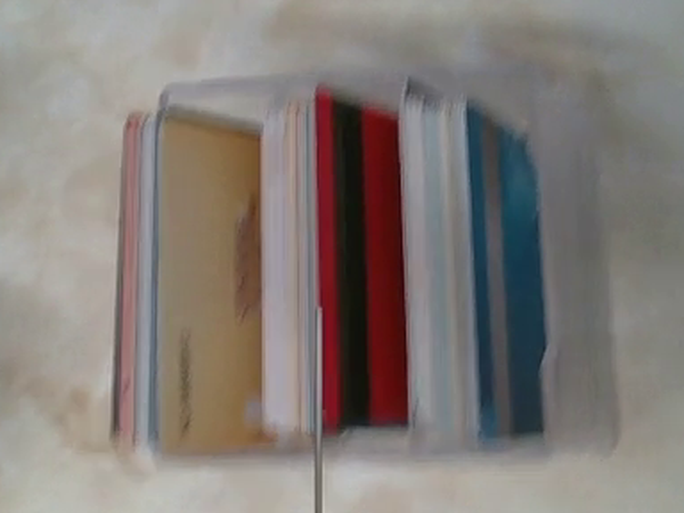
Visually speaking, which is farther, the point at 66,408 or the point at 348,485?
the point at 66,408

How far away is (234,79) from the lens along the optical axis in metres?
0.27

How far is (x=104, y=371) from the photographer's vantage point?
259mm

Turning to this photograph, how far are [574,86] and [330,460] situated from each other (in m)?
0.14

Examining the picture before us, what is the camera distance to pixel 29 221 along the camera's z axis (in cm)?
28.1

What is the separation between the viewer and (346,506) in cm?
22.6

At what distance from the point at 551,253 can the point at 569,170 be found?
2.7cm

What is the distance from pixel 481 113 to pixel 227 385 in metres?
0.10

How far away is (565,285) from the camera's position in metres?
0.22

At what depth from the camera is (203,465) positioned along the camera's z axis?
24.2 centimetres

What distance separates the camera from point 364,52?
0.25 meters

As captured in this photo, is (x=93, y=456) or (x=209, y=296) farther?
(x=93, y=456)

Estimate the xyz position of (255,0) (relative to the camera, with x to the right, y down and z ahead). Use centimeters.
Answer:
(-3.3, -9.7, 27.0)

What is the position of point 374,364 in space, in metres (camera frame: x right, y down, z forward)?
(0.008, 0.028, 0.179)

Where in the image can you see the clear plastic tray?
(595, 269)

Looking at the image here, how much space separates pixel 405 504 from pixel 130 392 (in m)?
0.10

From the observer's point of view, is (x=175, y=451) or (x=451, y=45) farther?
(x=451, y=45)

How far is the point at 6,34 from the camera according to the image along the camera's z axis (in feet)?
0.99
